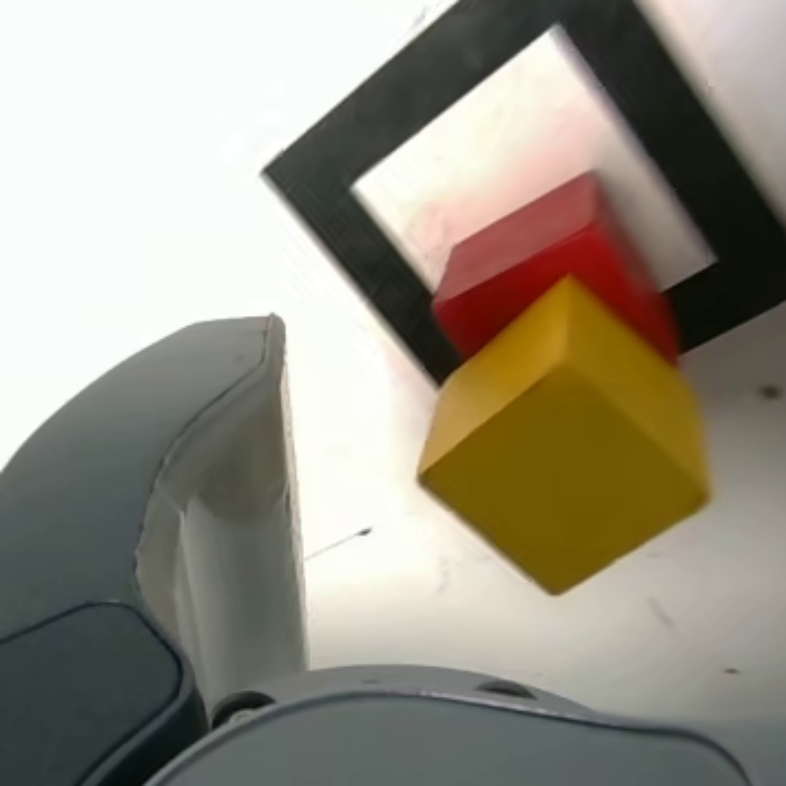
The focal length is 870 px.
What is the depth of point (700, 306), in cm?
21.9
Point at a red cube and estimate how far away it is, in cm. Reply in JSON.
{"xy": [565, 233], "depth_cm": 18.4}
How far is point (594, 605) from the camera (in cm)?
27.7
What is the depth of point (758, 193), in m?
0.202
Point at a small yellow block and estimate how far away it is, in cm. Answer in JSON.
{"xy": [565, 450], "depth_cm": 15.7}
